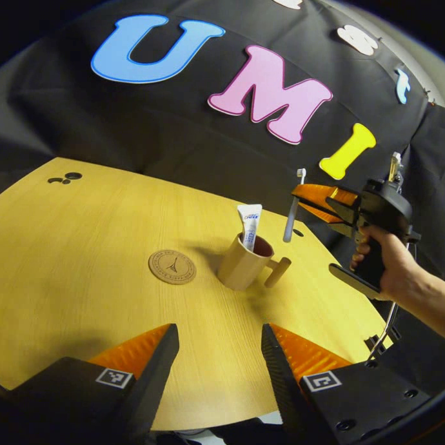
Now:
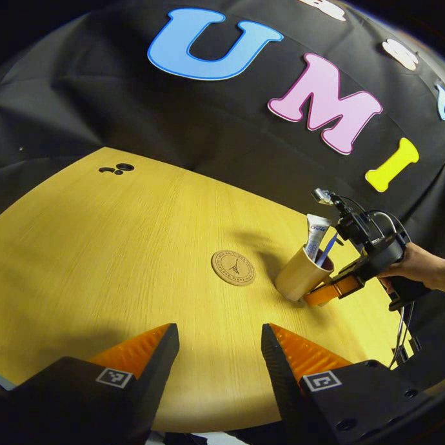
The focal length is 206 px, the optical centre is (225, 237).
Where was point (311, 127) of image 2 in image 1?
[255, 119]
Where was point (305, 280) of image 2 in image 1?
[249, 271]
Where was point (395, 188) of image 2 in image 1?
[352, 175]
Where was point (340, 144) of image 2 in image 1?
[288, 134]
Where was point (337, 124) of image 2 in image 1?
[283, 114]
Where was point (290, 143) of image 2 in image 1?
[234, 137]
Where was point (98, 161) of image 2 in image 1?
[48, 172]
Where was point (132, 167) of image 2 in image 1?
[80, 175]
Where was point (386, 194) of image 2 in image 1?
[343, 181]
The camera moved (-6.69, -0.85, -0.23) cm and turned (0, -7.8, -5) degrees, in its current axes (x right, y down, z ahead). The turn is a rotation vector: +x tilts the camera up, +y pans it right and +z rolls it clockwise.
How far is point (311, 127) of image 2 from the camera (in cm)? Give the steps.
In image 1: (255, 119)
Lens distortion: too large to triangulate
Depth ≈ 51.1 cm
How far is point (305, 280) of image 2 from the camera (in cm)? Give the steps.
In image 1: (249, 271)
Lens distortion: too large to triangulate
Depth ≈ 34.1 cm
